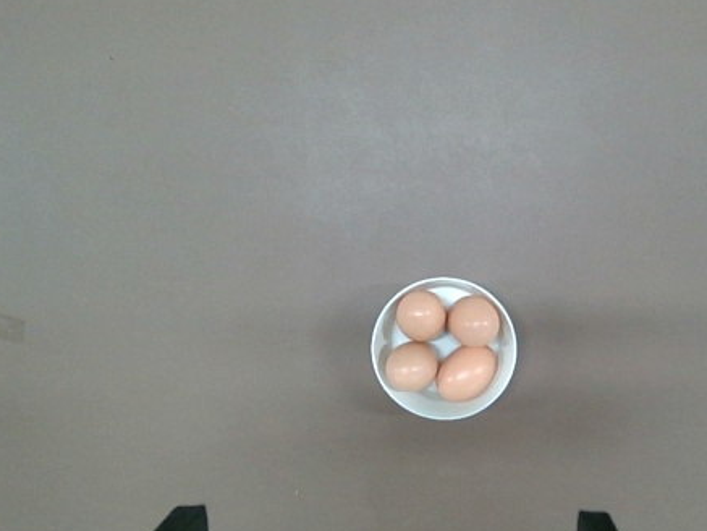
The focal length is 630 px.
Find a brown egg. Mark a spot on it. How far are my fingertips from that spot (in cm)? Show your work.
Where the fingertips would meet: at (398, 523), depth ≈ 16.4 cm
Brown egg: at (465, 374), depth ≈ 51.2 cm
Ahead = object depth − fingertip depth = 51.2 − 16.4 = 34.8 cm
Right of the fingertips ≈ 3.2 cm
Down from the fingertips ≈ 0.5 cm
Straight-line distance = √(ahead² + right² + down²) = √(34.8² + 3.2² + 0.5²) = 35.0 cm
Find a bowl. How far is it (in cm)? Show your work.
Position in the image: (426, 402)
Edges: (371, 348), (516, 348)
Apparent size = 516 − 371 = 145 px
Actual size ≈ 12.1 cm
Depth = focal length × actual size / apparent size = 630 × 12.1 / 145 = 52.6 cm
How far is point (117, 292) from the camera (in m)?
0.563
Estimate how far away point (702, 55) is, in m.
0.522
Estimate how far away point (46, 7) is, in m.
0.533
